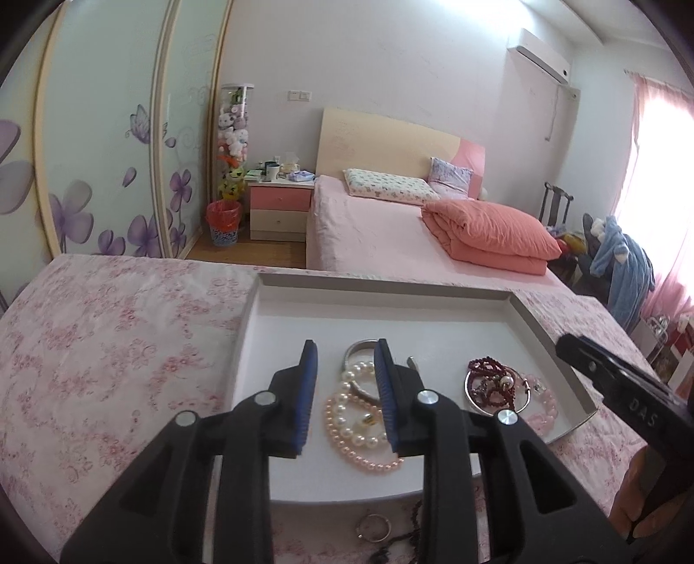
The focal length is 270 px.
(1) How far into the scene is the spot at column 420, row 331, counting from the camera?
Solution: 0.275 m
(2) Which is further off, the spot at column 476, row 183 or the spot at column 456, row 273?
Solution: The spot at column 476, row 183
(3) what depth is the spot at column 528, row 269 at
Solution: 1.183 m
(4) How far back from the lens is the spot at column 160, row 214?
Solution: 1.192 m
